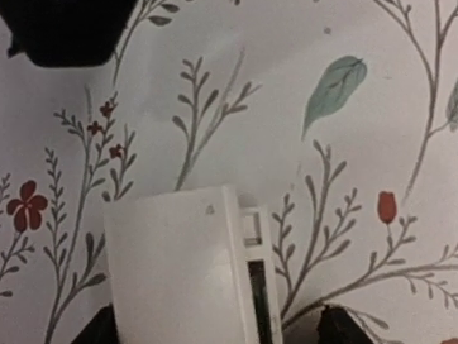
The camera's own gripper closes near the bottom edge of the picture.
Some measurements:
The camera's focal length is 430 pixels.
- how far up or down should you move the gripper, in its own frame, to line up on the plain white cover strip at pixel <176, 251>, in cm? Digits only. Use signs: + is down.
= -2.8
- How far do the fingertips need to slide left or right to match up with the plain white cover strip at pixel <176, 251>, in cm? Digits only. Use signs: + is left.
= 0.9
